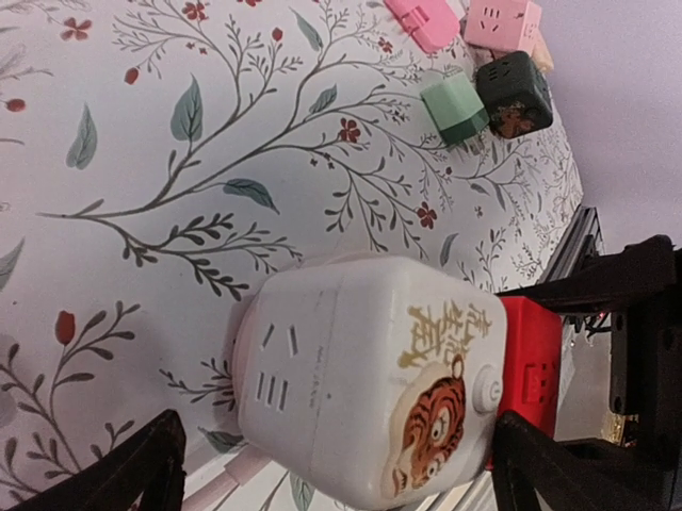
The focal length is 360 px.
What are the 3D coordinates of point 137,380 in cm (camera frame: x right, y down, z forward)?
(-7.2, 4.7, 11.2)

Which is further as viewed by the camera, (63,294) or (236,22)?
(236,22)

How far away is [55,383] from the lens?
0.093 metres

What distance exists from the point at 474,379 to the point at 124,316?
0.115 metres

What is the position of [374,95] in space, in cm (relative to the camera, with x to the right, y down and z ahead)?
(2.3, -9.5, 20.8)

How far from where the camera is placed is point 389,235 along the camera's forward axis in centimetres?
19.9

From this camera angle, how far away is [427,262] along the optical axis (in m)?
0.218

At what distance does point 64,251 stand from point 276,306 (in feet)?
0.260

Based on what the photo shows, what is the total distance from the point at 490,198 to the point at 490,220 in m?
0.020

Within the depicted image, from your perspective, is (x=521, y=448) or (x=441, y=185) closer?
(x=521, y=448)

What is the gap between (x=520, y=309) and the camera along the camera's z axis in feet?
0.348

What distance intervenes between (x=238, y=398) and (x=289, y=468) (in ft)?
0.201

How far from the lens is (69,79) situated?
0.104 metres

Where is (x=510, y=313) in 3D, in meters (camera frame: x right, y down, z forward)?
(0.056, 0.020, 0.107)

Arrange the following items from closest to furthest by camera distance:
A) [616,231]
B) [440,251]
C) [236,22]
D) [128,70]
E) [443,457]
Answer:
1. [443,457]
2. [128,70]
3. [236,22]
4. [440,251]
5. [616,231]

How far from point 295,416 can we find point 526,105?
30.5 cm

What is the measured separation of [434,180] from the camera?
23.4 cm

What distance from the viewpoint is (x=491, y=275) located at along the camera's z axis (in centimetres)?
26.9

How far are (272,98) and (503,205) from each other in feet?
0.742

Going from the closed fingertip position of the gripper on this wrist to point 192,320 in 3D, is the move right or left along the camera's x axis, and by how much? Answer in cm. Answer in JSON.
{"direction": "left", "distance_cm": 5.5}

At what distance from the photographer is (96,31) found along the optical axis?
0.361ft

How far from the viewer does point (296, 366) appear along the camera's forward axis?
0.082m

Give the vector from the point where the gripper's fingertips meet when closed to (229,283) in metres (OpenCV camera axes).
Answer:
(-0.043, -0.040, 0.047)

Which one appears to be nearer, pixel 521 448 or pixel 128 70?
pixel 521 448

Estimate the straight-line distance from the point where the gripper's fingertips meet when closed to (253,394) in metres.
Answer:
0.027

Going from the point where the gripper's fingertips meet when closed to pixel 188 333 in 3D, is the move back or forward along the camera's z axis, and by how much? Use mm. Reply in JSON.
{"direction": "forward", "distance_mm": 34}

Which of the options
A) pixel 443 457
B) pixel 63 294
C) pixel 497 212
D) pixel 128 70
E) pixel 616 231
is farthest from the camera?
pixel 616 231
